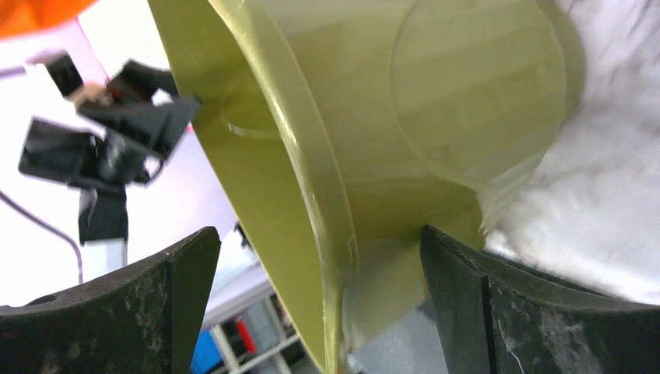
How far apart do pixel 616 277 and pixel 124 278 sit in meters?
0.270

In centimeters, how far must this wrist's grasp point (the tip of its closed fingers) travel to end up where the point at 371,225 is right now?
3.0

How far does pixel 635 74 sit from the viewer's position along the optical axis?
16.6cm

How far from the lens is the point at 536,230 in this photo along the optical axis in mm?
252

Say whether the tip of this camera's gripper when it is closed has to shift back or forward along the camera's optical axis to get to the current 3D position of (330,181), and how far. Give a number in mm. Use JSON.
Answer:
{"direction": "back", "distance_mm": 46}

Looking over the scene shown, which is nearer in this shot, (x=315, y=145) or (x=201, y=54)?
(x=315, y=145)

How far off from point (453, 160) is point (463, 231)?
0.162 ft

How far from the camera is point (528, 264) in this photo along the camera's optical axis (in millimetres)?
272

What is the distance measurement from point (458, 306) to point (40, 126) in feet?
1.574

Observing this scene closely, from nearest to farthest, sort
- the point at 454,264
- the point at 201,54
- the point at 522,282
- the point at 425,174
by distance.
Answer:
1. the point at 522,282
2. the point at 454,264
3. the point at 425,174
4. the point at 201,54

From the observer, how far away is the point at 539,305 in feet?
0.206

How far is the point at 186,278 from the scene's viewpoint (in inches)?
4.53

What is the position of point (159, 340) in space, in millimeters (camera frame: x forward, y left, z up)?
(97, 50, -44)

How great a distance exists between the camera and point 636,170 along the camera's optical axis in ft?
0.595

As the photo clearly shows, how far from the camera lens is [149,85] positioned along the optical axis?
427 mm

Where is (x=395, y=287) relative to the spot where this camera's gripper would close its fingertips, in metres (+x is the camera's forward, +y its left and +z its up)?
(0.005, -0.034, -0.026)

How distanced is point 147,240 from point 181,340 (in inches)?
32.06

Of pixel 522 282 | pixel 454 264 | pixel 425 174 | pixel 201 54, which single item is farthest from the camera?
pixel 201 54

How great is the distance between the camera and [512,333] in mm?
72

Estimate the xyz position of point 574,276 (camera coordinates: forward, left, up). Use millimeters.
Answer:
(240, -174, -62)

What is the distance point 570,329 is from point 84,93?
0.466 meters

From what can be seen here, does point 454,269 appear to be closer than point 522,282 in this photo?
No

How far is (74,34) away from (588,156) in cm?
88.1

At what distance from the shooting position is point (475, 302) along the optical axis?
9.1 cm

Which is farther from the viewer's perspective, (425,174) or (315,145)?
(425,174)

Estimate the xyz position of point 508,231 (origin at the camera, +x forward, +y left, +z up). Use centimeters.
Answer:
(27.5, -14.5, -3.5)

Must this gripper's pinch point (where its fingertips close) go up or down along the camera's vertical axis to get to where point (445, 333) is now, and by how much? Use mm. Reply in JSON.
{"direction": "down", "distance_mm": 30}
